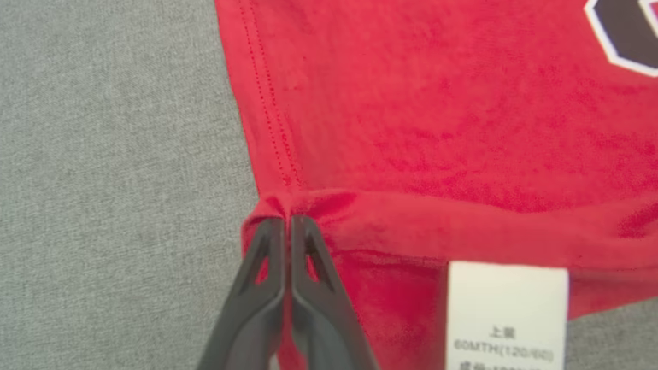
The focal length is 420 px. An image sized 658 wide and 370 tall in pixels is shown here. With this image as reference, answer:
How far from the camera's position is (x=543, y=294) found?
10.6 centimetres

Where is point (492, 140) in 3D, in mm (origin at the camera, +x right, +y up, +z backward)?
(59, 16, -160)

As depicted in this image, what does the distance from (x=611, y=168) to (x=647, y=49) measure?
4.6 centimetres

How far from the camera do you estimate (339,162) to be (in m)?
0.162

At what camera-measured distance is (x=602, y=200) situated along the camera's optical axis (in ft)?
0.498

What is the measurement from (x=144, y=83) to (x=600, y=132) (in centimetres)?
18.3

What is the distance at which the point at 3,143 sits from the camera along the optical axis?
0.631 feet

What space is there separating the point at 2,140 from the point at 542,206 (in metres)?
0.245

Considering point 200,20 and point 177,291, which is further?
point 200,20

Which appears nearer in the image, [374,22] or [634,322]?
[634,322]

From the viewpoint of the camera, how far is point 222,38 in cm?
18.3

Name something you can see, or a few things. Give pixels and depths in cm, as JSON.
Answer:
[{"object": "label", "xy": [507, 332], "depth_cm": 10.6}]

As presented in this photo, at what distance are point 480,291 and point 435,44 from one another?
0.102 m

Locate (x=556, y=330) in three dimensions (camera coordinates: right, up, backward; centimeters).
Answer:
(5.4, -3.5, -10.4)

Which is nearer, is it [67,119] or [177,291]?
[177,291]

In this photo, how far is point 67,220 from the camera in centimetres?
17.5

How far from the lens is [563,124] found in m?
0.160

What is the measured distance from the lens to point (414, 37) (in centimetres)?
17.2
